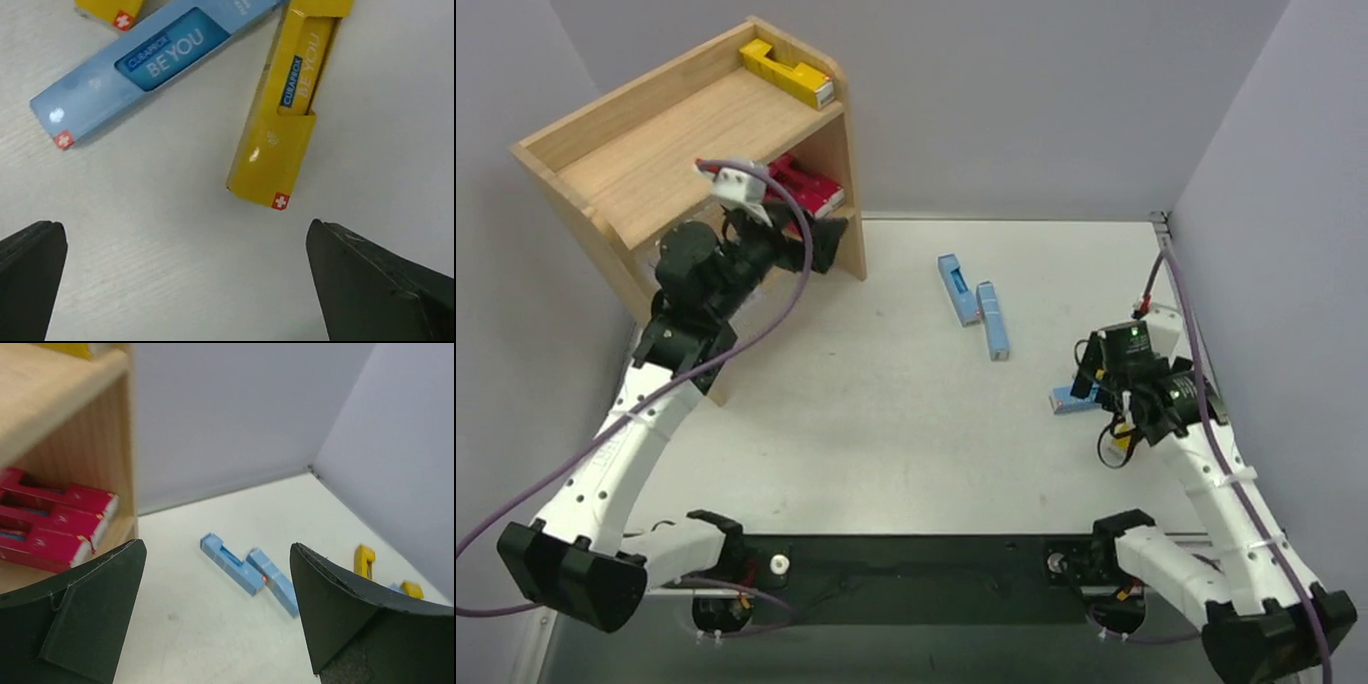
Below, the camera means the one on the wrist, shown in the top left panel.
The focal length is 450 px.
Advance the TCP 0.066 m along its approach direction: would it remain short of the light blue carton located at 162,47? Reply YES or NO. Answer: YES
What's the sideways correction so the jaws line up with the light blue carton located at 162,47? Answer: 0.012 m left
